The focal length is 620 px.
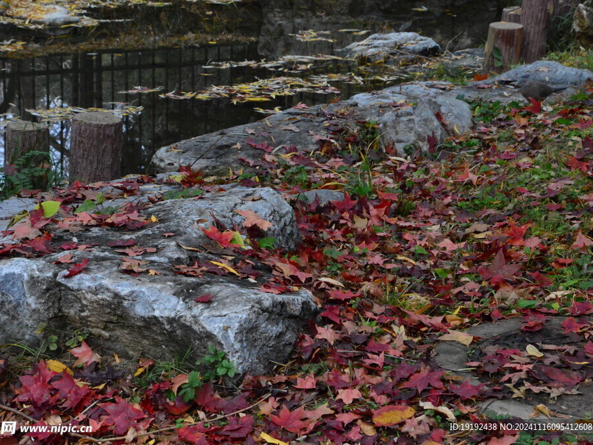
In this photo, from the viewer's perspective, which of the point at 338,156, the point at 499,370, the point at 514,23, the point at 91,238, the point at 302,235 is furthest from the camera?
the point at 514,23

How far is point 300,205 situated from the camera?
425 centimetres

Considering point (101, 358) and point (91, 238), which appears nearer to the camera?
point (101, 358)

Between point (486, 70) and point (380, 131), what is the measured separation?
9.92 feet

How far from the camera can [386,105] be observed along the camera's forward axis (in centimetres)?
635

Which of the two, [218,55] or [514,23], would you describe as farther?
[218,55]

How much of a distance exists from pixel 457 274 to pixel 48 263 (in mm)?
2198

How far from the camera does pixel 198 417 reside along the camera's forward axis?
2.49 m

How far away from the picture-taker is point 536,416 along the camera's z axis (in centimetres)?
235

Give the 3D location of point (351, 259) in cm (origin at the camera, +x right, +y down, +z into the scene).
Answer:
(32, 22, 367)

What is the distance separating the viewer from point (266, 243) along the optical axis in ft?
11.3

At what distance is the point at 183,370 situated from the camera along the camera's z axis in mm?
2643

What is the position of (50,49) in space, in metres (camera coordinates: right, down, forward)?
(-4.05, -2.84, 10.14)

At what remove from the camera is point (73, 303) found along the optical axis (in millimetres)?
2771

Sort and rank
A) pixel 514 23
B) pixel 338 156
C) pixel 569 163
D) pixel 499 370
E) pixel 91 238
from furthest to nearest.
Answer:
1. pixel 514 23
2. pixel 338 156
3. pixel 569 163
4. pixel 91 238
5. pixel 499 370

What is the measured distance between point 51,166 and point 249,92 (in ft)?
12.5

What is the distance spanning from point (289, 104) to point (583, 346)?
6.01 metres

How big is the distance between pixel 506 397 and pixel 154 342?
4.90 feet

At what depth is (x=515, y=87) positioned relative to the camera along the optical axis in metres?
6.87

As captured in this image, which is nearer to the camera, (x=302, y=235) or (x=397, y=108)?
(x=302, y=235)

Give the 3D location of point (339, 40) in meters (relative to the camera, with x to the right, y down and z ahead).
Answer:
(0.82, -3.46, 11.75)

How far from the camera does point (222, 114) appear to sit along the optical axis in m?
7.89

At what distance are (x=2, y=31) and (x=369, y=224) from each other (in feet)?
31.4
